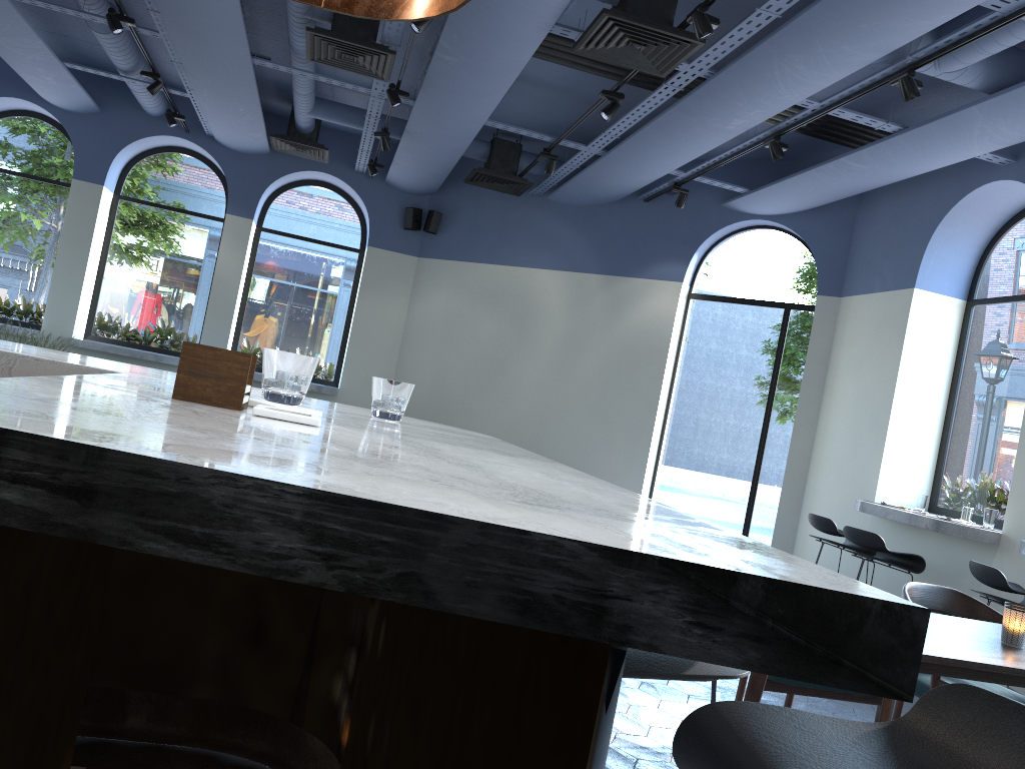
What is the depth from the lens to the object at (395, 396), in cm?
226.4
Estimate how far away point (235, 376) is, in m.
1.60
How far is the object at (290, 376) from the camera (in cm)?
174.1
